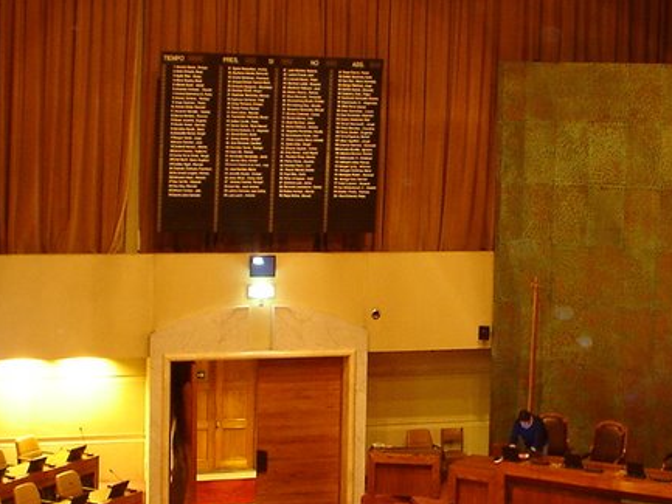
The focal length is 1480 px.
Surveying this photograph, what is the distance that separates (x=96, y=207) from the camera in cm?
1428

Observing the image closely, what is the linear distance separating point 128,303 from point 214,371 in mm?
1324

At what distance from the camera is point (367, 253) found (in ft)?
48.1

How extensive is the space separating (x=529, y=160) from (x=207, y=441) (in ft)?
13.9

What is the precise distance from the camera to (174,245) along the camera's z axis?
1451 cm

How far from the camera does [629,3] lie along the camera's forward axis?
15.2m

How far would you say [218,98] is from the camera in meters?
14.3

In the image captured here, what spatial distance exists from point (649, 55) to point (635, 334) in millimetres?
3160

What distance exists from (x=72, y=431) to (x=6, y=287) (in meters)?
1.68

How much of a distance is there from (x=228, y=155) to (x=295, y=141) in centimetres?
65

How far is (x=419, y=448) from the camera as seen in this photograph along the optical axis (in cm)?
1501

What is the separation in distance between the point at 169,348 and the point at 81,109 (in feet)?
7.85

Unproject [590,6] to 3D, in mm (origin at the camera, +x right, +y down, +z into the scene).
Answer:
(2635, -2537, 15126)

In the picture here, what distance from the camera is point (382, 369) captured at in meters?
15.3

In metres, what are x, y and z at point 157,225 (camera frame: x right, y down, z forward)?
(-1.69, -0.26, 14.36)

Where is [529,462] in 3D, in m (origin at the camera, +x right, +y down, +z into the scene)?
(1.71, 1.85, 13.19)

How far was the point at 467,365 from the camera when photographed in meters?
15.5

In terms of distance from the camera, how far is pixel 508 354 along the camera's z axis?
1449 centimetres
